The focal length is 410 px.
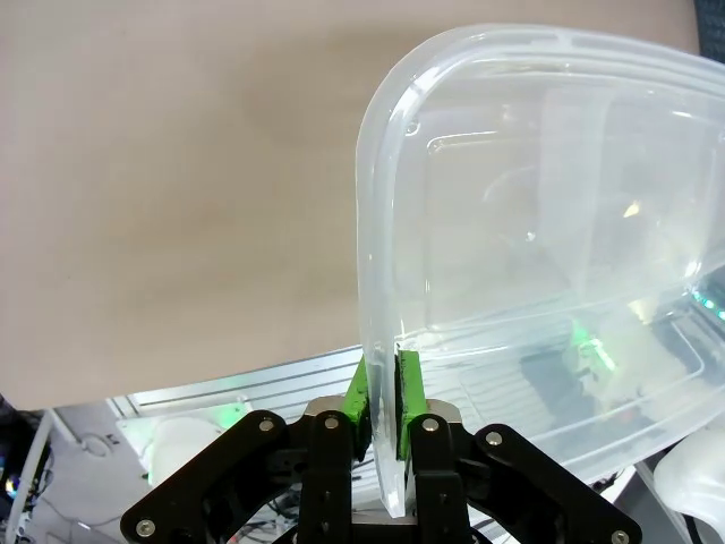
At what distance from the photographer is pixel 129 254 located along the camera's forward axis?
0.321 m

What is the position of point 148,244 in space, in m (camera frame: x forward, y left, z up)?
(0.321, 0.184, 0.029)

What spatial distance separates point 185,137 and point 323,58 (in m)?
0.122

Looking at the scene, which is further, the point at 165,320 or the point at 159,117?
the point at 165,320

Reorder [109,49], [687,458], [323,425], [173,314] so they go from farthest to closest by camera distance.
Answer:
1. [687,458]
2. [173,314]
3. [109,49]
4. [323,425]

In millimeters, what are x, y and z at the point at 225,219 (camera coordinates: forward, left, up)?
(327, 114, 49)

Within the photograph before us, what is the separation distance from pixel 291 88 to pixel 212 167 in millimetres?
87

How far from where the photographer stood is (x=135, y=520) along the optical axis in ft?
0.231

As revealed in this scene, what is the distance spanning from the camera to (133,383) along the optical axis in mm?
390

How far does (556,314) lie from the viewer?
0.301m

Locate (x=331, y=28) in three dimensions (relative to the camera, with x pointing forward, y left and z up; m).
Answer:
(0.268, 0.023, 0.186)

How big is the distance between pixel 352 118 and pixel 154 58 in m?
0.164

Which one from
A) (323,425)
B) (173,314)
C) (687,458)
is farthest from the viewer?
(687,458)

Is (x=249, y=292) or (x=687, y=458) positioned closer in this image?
(x=249, y=292)

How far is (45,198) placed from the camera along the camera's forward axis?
0.277m

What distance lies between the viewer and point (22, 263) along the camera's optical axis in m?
0.296

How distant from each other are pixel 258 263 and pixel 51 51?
0.863 ft

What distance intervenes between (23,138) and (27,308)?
0.175m

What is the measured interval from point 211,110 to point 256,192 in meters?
0.076

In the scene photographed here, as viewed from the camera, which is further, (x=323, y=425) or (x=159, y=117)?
(x=159, y=117)

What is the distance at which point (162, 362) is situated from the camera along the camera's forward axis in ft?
1.260

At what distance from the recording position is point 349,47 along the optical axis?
27.8 cm

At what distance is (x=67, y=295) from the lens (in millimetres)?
324
